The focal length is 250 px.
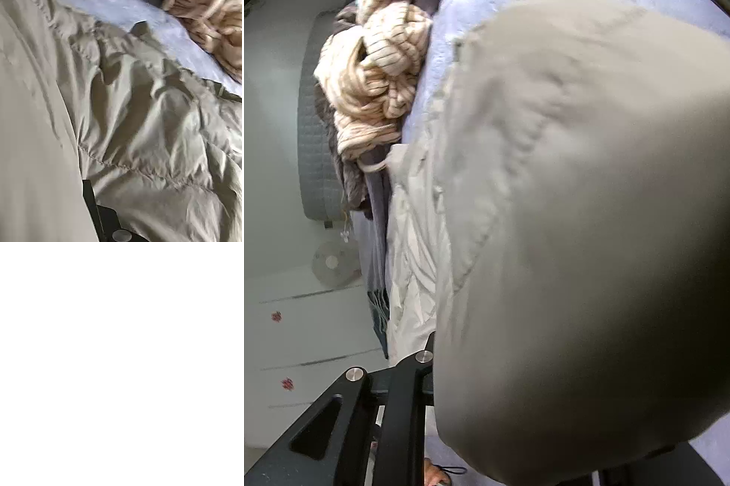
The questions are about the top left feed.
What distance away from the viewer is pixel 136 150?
0.609ft

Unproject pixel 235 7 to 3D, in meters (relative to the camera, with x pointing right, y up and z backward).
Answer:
(0.293, 0.261, -0.520)

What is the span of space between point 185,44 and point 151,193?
439 millimetres

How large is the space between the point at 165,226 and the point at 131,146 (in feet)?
0.215

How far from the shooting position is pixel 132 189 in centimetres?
17.3

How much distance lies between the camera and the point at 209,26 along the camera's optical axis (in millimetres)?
570

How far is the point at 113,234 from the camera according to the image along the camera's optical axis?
77 millimetres

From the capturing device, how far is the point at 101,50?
222 millimetres

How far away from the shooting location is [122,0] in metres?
0.427

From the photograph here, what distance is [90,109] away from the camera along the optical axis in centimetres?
17.8

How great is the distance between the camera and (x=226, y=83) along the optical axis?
586 mm

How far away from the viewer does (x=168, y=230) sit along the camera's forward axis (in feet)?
0.574

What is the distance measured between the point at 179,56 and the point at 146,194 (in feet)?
1.162

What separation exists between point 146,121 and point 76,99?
61 mm

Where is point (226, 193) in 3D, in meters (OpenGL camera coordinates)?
(0.111, -0.071, -0.235)

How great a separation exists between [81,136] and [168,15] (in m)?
0.485

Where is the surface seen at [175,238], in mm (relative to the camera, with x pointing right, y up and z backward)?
(46, -87, -176)
